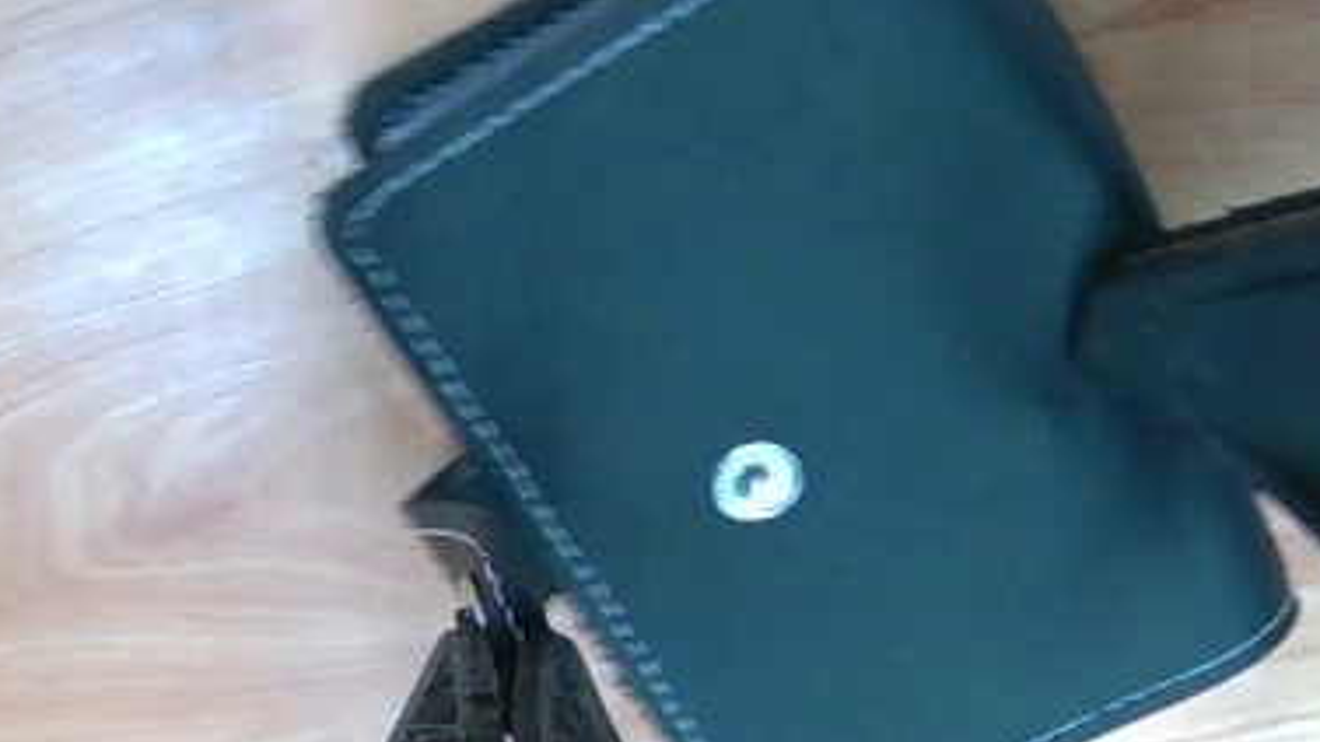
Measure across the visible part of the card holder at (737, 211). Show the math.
Actual span ≈ 7.6 cm
Edge pixels: (515, 524), (1140, 193)
Apparent span = √((1140 - 515)² + (524 - 193)²) = 707 px
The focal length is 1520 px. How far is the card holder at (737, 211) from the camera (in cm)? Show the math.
Depth = focal length × actual span / apparent span = 1520 × 7.6 / 707 = 16.3 cm
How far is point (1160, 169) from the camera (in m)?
0.17
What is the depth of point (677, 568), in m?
0.17
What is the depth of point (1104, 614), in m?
0.17
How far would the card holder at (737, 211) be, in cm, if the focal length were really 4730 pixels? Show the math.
Depth = focal length × actual span / apparent span = 4730 × 7.6 / 707 = 50.8 cm
